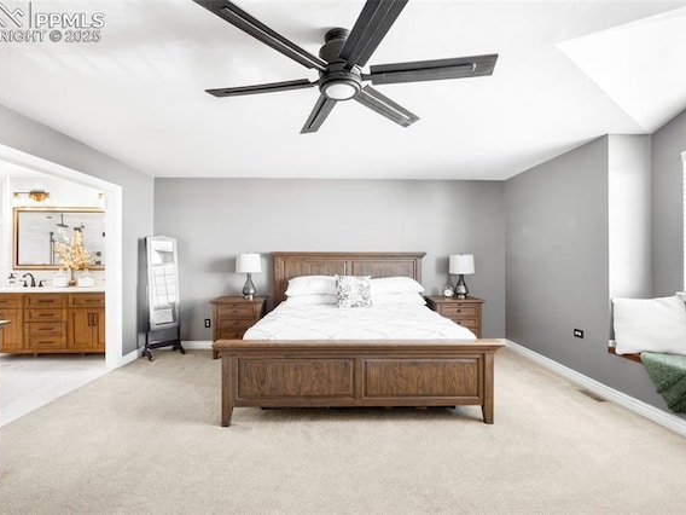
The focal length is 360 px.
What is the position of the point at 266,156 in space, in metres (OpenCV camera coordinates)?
(-0.86, -1.12, 4.06)

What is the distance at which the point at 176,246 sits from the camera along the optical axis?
505 cm

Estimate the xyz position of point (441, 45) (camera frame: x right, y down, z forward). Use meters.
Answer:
(0.55, -1.19, 2.05)

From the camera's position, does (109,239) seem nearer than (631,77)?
No

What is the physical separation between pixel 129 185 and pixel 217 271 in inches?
60.2

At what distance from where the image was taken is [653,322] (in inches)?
119

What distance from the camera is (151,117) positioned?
2.98 m

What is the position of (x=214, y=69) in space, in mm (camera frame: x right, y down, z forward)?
(-802, -1167, 2261)

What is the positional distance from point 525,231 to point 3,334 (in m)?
6.61

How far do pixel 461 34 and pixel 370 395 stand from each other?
95.2 inches

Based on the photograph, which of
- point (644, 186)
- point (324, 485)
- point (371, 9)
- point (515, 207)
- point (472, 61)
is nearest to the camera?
point (371, 9)

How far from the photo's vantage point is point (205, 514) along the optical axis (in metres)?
1.76

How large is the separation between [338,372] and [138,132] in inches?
109

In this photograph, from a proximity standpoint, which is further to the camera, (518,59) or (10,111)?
(10,111)

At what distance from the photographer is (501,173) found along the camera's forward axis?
491cm

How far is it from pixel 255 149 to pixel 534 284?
3.70 metres

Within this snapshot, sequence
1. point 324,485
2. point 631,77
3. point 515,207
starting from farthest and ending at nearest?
point 515,207
point 631,77
point 324,485

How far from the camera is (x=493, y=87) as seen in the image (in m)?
2.56

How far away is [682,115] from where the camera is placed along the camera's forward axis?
3.03 meters

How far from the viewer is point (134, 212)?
4.59m

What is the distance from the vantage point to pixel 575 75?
243 centimetres

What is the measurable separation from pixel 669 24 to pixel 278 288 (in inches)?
173

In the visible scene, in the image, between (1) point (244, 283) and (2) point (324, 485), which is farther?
(1) point (244, 283)
